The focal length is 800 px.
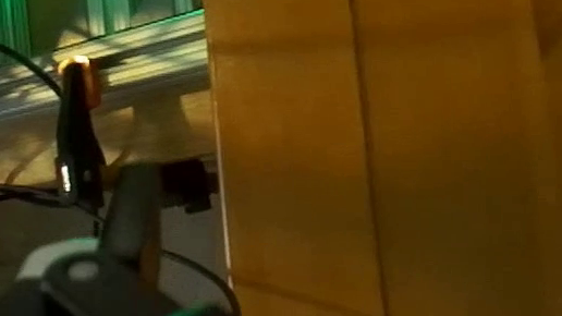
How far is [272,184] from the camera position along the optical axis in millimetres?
397

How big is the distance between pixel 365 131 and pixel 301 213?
51mm

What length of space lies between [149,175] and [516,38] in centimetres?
24.2

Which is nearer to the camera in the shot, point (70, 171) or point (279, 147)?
point (279, 147)

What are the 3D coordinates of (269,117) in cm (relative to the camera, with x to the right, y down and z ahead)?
(-0.6, -2.1, 39.8)

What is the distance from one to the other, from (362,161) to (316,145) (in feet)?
0.08

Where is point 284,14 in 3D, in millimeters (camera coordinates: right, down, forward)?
(2, -71, 394)

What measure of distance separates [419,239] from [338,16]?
110 millimetres

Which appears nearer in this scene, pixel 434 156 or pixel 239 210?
pixel 434 156

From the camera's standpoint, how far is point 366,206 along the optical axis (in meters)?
0.38

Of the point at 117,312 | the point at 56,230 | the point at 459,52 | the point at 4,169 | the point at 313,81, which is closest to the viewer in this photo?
the point at 117,312

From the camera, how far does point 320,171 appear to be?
0.39m

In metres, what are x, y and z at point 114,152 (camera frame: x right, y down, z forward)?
(-0.123, -0.005, 0.583)

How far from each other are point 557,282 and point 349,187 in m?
0.10

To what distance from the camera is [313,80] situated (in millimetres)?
387

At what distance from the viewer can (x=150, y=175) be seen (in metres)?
0.15

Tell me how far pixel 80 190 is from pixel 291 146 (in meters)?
0.18

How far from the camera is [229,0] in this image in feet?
1.33

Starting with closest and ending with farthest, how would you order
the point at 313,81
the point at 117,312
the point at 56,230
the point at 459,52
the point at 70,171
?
the point at 117,312
the point at 459,52
the point at 313,81
the point at 70,171
the point at 56,230

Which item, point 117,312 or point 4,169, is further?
point 4,169

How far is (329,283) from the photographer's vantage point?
38.6cm

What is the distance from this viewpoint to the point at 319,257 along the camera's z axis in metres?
0.39

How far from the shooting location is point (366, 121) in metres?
0.38
